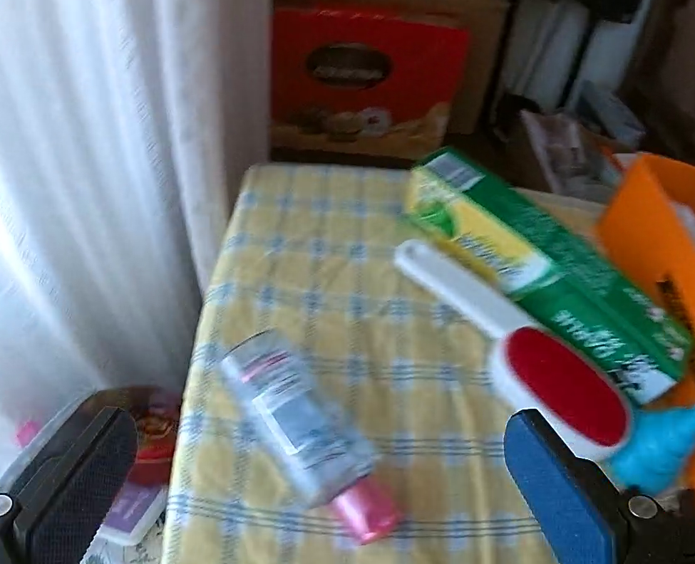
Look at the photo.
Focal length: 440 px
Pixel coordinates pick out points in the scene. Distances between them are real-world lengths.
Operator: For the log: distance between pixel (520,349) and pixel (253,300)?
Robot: Approximately 6.6 inches
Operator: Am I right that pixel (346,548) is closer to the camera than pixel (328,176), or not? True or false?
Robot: True
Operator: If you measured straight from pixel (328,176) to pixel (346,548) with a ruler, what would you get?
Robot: Approximately 11.0 inches
